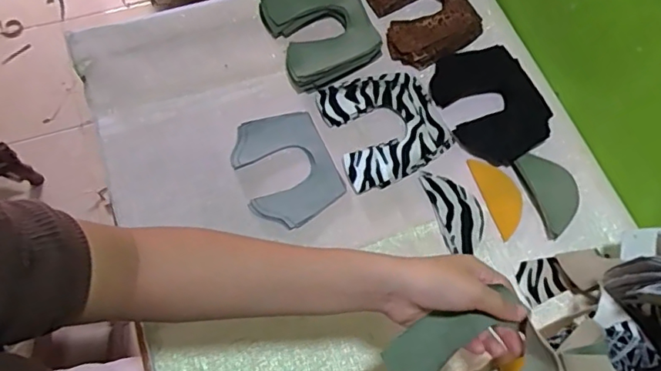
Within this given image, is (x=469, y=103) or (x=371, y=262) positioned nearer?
(x=371, y=262)

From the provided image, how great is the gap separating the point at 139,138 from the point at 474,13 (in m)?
0.501

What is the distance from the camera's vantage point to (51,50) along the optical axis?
1.572 m

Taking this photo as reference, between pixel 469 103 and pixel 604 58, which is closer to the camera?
pixel 604 58

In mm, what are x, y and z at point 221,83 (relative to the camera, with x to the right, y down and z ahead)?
(-149, -139, 739)

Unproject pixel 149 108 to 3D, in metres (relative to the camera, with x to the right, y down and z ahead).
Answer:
(-0.241, -0.103, 0.719)

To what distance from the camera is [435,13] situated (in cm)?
78.2

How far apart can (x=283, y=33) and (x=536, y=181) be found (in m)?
0.392

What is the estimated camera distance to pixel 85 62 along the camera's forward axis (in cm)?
73.3

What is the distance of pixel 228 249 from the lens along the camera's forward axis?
1.308 ft

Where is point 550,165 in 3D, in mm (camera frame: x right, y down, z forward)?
(275, -25, 676)

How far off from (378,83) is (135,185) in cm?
33.8

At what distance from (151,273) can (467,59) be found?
21.51 inches

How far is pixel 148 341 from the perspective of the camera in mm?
587

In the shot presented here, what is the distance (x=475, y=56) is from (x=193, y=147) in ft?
1.325

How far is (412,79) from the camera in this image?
737mm

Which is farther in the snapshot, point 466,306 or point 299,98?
point 299,98

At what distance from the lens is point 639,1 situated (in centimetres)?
58.0

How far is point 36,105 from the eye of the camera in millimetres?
1509

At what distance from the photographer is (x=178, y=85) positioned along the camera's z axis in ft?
2.411

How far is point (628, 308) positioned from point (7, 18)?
178.5cm

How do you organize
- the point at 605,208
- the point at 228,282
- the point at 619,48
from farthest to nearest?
the point at 605,208 → the point at 619,48 → the point at 228,282

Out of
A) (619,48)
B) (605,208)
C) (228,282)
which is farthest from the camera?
(605,208)
